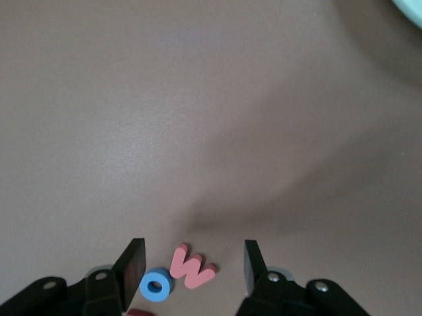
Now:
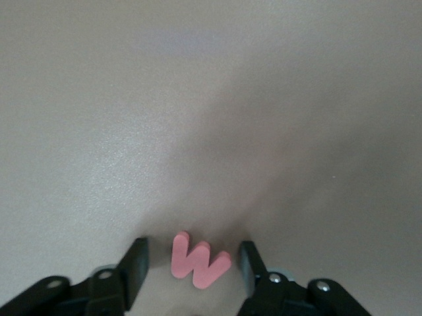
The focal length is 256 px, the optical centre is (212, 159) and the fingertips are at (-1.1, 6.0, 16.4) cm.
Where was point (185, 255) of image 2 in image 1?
[182, 262]
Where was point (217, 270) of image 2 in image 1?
[204, 277]
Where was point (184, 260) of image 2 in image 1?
[181, 266]
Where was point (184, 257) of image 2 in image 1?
[181, 264]
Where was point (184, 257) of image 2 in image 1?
[181, 263]
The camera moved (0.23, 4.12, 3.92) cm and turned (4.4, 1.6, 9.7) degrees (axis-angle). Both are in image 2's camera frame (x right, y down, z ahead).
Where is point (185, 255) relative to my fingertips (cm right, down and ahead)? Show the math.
Same point in image 1: (182, 262)
Lens distortion: small
With the camera's turn undone = (182, 262) rotated by (-4.4, -1.6, -9.7) degrees = (194, 290)
Shift in y = 290 - 255 = 35 px
Pixels from centre = 290 - 159 = 131 px
Depth = (focal length * move down - pixels from centre * move ahead) / shift = (256 * 4.12 - 131 * 3.92) / 35 = (1054.72 - 513.52) / 35 = 541.2 / 35 = 15.5 cm
Right of the camera = (x - centre x) * depth / focal length = (185 - 212) * 15.5 / 256 = -1.6 cm
Down from the camera = (y - centre y) * depth / focal length = (255 - 159) * 15.5 / 256 = 5.8 cm
From the fingertips = (right, down, depth) - fingertips = (-1.6, 5.8, 15.5) - (-1.1, 6.0, 16.4) = (-0.5, -0.2, -0.9) cm
Would closing now pinch that exact spot? yes
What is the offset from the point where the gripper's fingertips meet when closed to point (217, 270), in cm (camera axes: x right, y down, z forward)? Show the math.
Same point in image 1: (204, 277)
Lens distortion: small
With the camera's turn undone = (204, 277) rotated by (-4.4, -1.6, -9.7) degrees = (219, 302)
Shift in y = 302 - 270 = 32 px
Pixels from centre = 302 - 159 = 143 px
Depth = (focal length * move down - pixels from centre * move ahead) / shift = (256 * 4.12 - 143 * 3.92) / 32 = (1054.72 - 560.56) / 32 = 494.16 / 32 = 15.4 cm
Right of the camera = (x - centre x) * depth / focal length = (217 - 212) * 15.4 / 256 = 0.3 cm
Down from the camera = (y - centre y) * depth / focal length = (270 - 159) * 15.4 / 256 = 6.7 cm
From the fingertips = (right, down, depth) - fingertips = (0.3, 6.7, 15.4) - (-1.1, 6.0, 16.4) = (1.4, 0.7, -1.0) cm
Would closing now pinch that exact spot? yes
